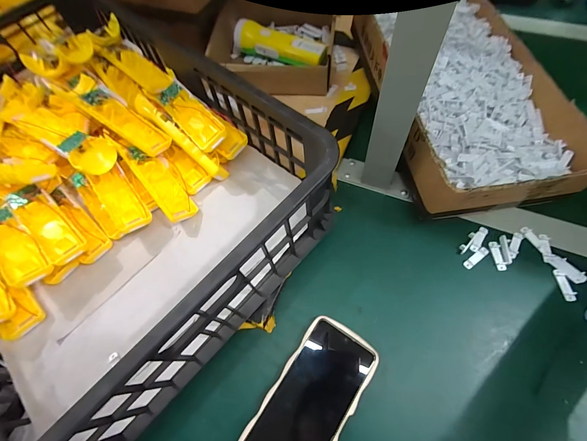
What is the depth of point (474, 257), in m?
0.361
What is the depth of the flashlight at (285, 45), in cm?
51.7
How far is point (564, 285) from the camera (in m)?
0.339
